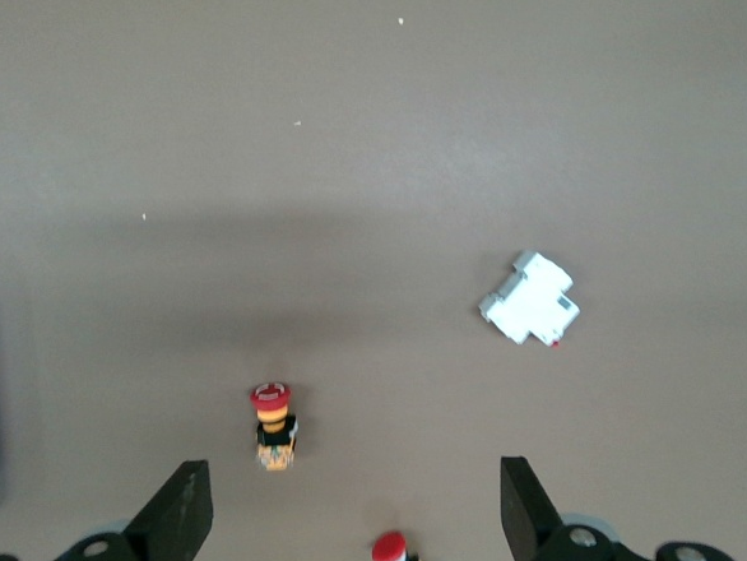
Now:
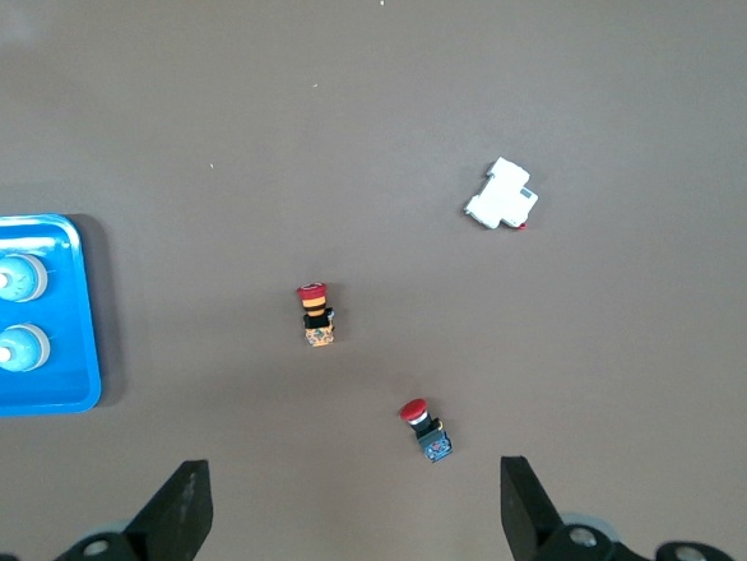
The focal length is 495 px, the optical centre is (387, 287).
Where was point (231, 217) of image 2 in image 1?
[166, 288]
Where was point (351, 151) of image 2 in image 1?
[338, 217]
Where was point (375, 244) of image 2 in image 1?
[359, 340]
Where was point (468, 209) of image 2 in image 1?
[488, 315]
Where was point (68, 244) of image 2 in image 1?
out of view
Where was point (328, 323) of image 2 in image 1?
[288, 440]
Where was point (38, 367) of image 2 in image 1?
out of view
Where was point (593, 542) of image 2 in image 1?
on the gripper
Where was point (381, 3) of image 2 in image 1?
[400, 21]
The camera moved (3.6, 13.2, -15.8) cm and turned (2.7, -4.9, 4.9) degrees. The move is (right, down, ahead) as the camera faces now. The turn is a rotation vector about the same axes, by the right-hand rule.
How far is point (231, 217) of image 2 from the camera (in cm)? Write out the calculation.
In image 1: (166, 288)
Lens distortion: small
With the camera's turn undone = (166, 288) rotated by (-2.7, 4.9, -4.9) degrees = (216, 327)
Disparity in y = 327 - 217 = 110 px
Pixels from centre = 327 - 287 = 40 px
Depth = (focal length * move down - pixels from centre * move ahead) / disparity = (495 * 13.2 - 40 * (-15.8)) / 110 = (6534 - (-632)) / 110 = 7166 / 110 = 65.1 cm
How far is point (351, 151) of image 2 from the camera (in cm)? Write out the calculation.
In image 1: (338, 217)
Lens distortion: small
With the camera's turn undone = (338, 217) rotated by (-2.7, 4.9, -4.9) degrees = (376, 244)
Disparity in y = 244 - 151 = 93 px
Pixels from centre = 244 - 287 = -43 px
Depth = (focal length * move down - pixels from centre * move ahead) / disparity = (495 * 13.2 - (-43) * (-15.8)) / 93 = (6534 - 679.4) / 93 = 5854.6 / 93 = 63.0 cm
